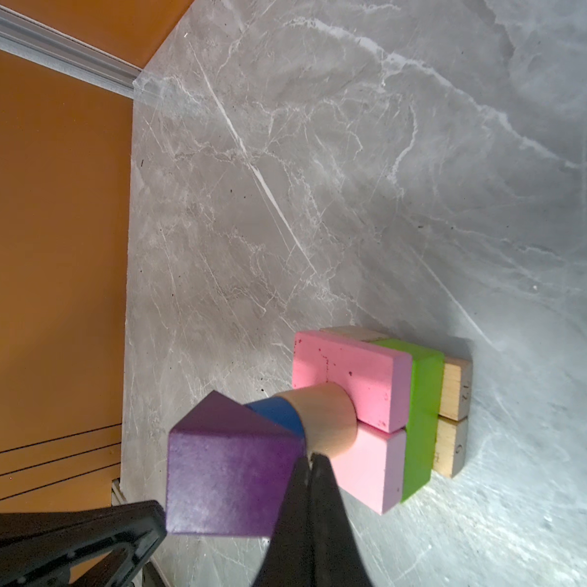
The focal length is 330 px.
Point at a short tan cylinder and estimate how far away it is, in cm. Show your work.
Location: (324, 406)
Edges: (309, 387), (343, 451)
Size in the image = sqrt((343 - 309)^2 + (451 - 387)^2) = 72 px
Actual size: about 2.8 cm
Distance from the camera = focal length * actual size / size in the image = 330 * 2.8 / 72 = 12.8 cm
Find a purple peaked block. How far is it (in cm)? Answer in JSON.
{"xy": [232, 453], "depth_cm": 9.9}
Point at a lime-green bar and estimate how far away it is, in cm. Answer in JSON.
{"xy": [428, 359], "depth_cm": 14.8}
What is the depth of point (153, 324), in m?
0.494
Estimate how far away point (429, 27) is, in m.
0.186
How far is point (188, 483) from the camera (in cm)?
9.9
